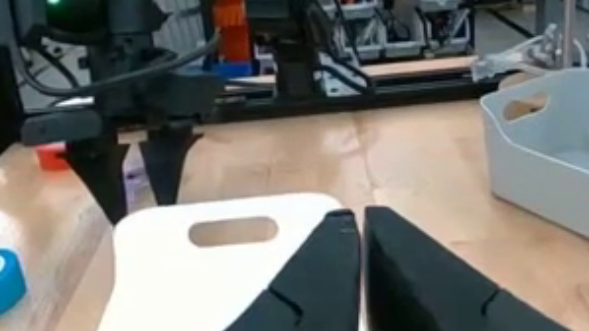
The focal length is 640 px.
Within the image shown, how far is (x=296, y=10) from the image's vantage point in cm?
71.5

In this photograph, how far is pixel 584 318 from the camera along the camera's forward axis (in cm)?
39.4

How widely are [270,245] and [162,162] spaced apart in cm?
19.5

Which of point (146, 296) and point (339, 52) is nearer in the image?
point (146, 296)

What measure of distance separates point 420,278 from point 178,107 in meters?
0.454

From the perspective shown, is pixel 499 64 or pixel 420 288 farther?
pixel 499 64

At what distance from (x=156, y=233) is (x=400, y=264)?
0.332m

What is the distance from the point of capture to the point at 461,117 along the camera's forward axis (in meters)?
0.716

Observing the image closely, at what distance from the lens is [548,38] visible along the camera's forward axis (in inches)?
28.78

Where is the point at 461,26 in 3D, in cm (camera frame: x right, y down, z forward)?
(65.9, -54.7, 247.2)

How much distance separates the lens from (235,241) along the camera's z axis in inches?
16.44

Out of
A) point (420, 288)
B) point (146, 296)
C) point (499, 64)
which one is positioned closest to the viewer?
point (420, 288)

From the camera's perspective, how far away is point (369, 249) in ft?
0.295

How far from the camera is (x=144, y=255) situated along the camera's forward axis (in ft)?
1.275

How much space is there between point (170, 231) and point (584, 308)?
0.865ft

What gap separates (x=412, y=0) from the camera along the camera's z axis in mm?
2504

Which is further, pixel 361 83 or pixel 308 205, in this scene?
pixel 361 83

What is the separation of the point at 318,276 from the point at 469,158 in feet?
1.854

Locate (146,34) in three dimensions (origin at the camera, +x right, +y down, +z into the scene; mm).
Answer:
(-122, -108, 520)

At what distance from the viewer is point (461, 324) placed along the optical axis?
66 mm

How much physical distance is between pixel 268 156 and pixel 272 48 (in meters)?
0.154

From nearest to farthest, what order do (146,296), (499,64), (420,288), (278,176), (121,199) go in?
1. (420,288)
2. (146,296)
3. (121,199)
4. (278,176)
5. (499,64)

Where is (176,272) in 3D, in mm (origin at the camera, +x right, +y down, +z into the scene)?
(-71, 64, 389)
